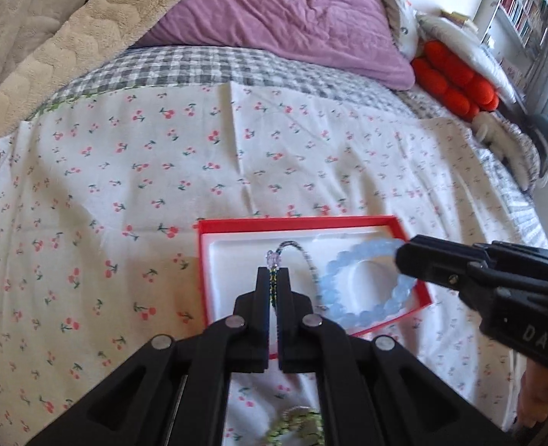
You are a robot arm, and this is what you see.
1. Which is the far one, the purple duvet at (289, 21) or the red box at (209, 277)?
the purple duvet
2. Depth to pixel (383, 299), please.
0.171 m
3. Can you tell how far pixel (430, 284) is from the camera?
0.229 m
4. What margin of depth does pixel (150, 58) have over pixel (337, 239)?
0.091 m
